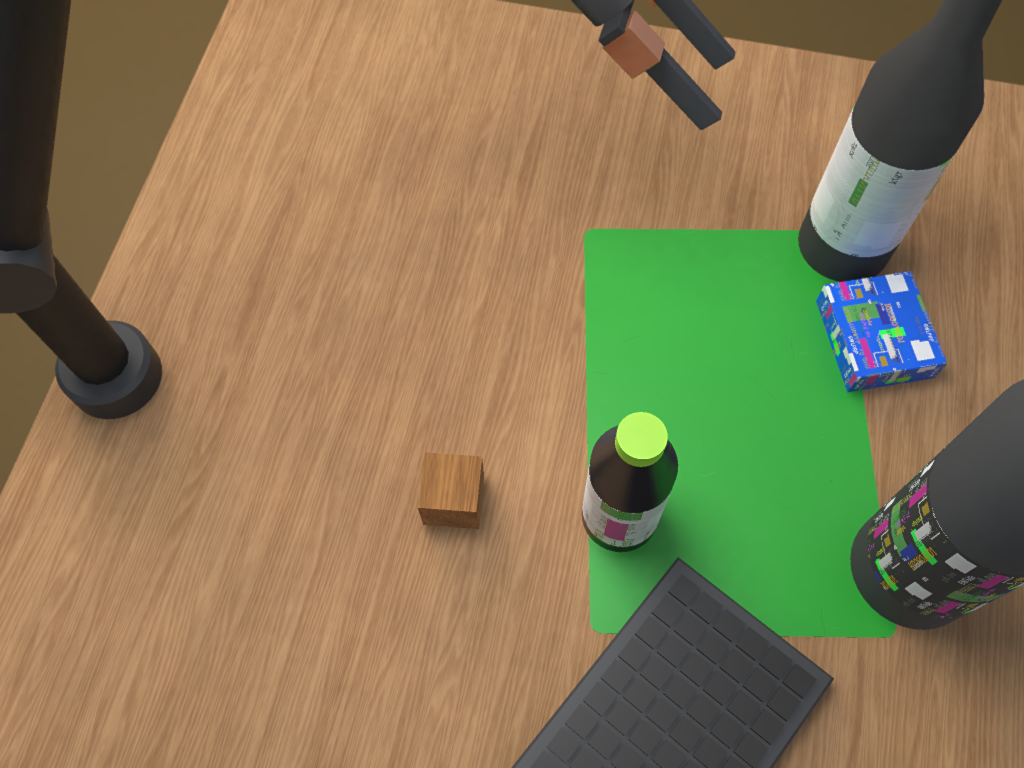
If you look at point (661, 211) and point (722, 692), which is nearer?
point (722, 692)

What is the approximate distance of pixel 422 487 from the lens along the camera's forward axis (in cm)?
70.3

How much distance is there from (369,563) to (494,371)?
0.581ft

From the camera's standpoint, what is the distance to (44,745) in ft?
2.210

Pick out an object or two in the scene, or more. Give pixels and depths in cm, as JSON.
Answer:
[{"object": "bottle", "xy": [628, 483], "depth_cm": 61.2}, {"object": "cube", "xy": [451, 490], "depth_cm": 70.2}]

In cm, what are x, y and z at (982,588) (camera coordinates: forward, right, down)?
(58.8, 27.7, 12.0)

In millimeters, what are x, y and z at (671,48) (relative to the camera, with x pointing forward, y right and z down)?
(921, 147, -309)

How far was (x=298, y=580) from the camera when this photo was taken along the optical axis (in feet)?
2.357

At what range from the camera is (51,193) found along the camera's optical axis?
2.011 m

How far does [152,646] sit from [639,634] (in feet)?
1.113

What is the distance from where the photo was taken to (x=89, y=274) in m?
1.931

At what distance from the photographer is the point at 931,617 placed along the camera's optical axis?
0.663m

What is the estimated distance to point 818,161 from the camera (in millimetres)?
866

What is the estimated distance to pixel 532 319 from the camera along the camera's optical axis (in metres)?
0.805

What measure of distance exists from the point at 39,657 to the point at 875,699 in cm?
57.7

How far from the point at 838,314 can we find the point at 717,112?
8.23 inches

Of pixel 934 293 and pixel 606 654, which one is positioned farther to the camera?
pixel 934 293

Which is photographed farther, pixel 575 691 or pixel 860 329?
pixel 860 329
